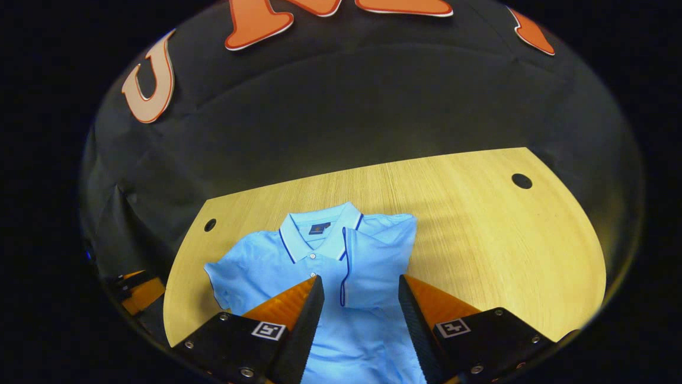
Question: Compared to the wooden table at (480,230), how much farther from the lens is point (400,202)? Reply in plain English.
Answer: From the camera, point (400,202) is more distant than the wooden table at (480,230) by 10.3 cm.

Question: distance the wooden table at (480,230) and the light blue polo shirt at (332,264)
Reply in plain English.
Answer: From the wooden table at (480,230) to the light blue polo shirt at (332,264) it is 25.1 cm.

Question: what depth is point (298,265) at
Reply in plain English.
Answer: The z-distance from the camera to point (298,265) is 29.6 cm.

Question: How far is the light blue polo shirt at (332,264) from me, looking through this camera? Reply in plain English.
Answer: The light blue polo shirt at (332,264) is at a depth of 28.0 cm.

Question: Say the depth of point (221,83). Reply in plain English.
Answer: In camera coordinates, point (221,83) has a depth of 23.7 cm.

Question: Let me know how far beyond point (413,229) point (233,147) sits along the viewing direction. Reply in plain English.
Answer: Point (233,147) is more remote from the camera than point (413,229) by 10.3 cm.

Question: Estimate the real-world distance between point (400,202) and point (221,83). Reply in plain English.
Answer: The distance of point (400,202) from point (221,83) is about 42.3 cm.

